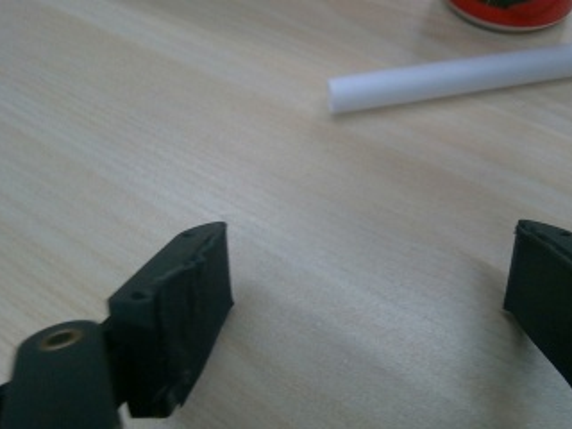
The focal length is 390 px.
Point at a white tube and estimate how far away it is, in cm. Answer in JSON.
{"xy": [458, 75], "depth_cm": 14.1}
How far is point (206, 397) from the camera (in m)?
0.097
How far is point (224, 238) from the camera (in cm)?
8.5
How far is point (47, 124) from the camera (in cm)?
14.0
